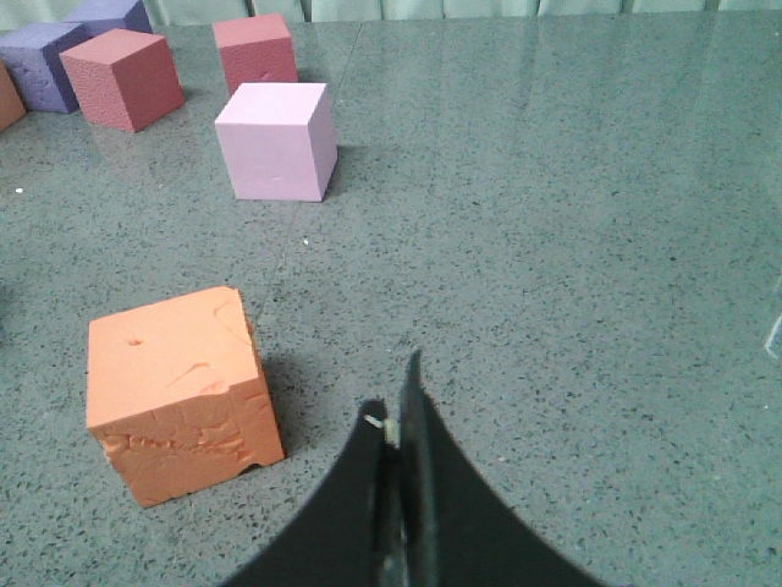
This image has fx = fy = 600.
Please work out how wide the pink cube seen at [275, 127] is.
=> Roughly 83 millimetres.
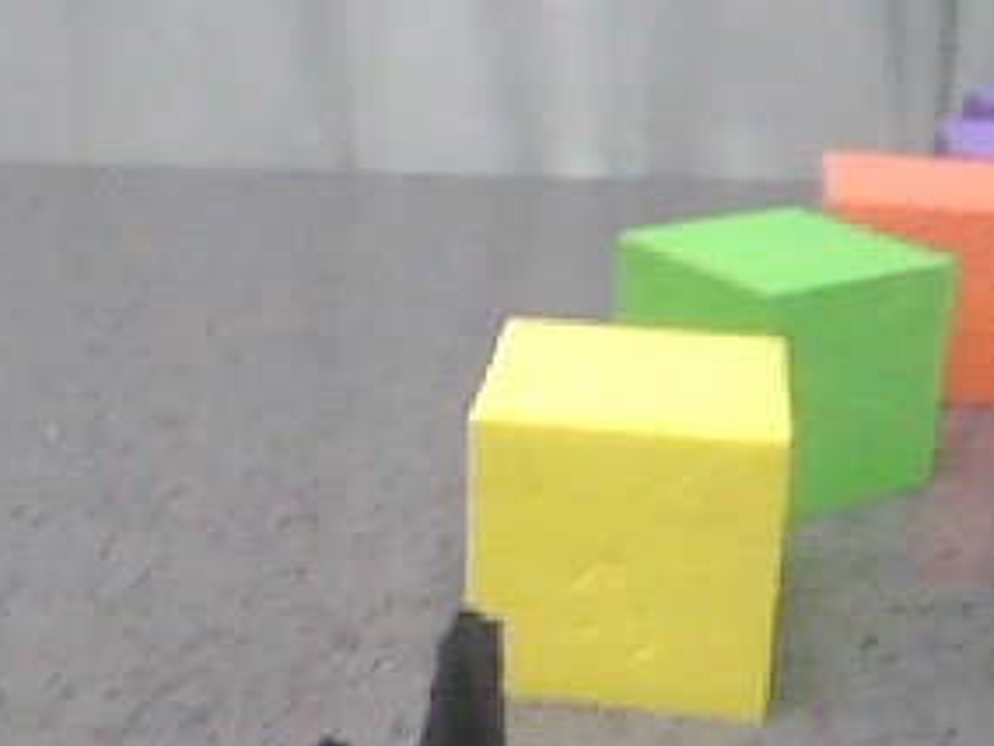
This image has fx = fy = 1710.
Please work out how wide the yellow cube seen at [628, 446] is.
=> Roughly 58 millimetres.
